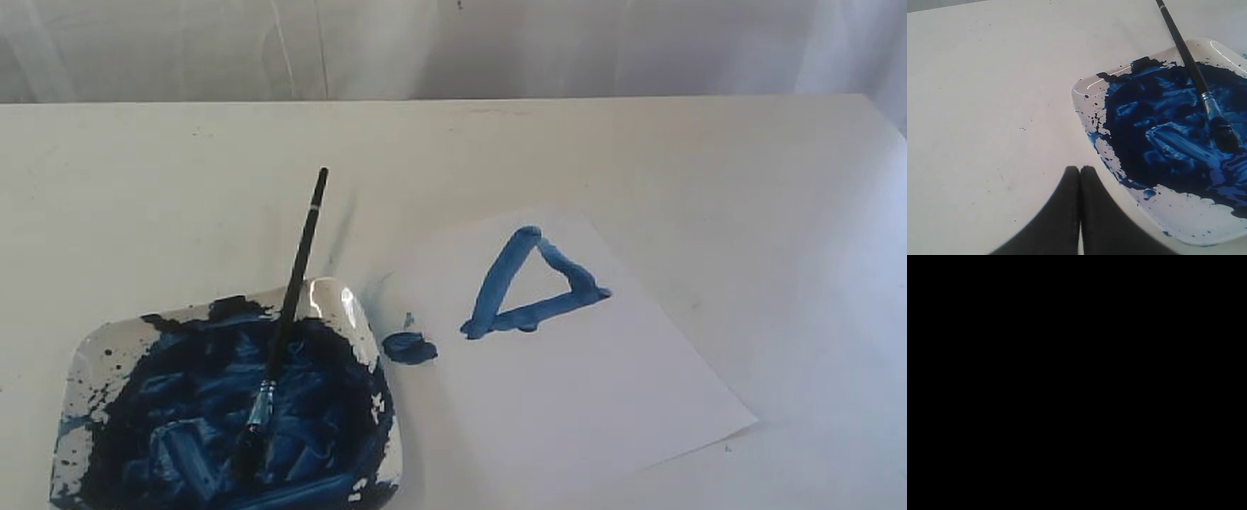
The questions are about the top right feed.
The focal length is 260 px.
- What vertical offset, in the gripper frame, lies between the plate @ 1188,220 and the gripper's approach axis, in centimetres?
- 7.4 centimetres down
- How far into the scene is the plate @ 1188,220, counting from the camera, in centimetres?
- 20.2 centimetres
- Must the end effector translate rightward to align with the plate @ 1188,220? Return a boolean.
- true
